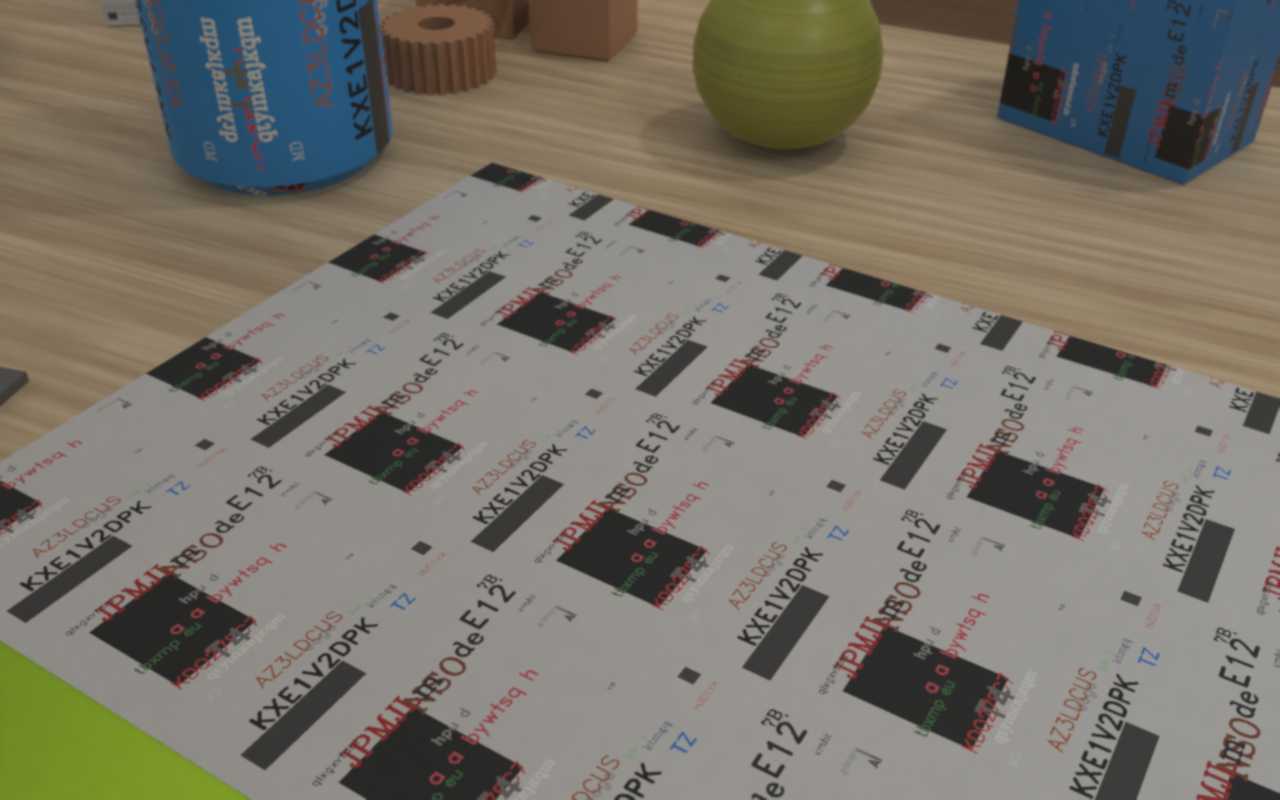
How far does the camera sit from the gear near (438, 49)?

431 millimetres

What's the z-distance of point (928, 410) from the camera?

294 millimetres

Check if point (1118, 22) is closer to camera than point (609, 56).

yes

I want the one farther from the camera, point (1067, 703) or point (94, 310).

point (94, 310)

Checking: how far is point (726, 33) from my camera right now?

377 millimetres

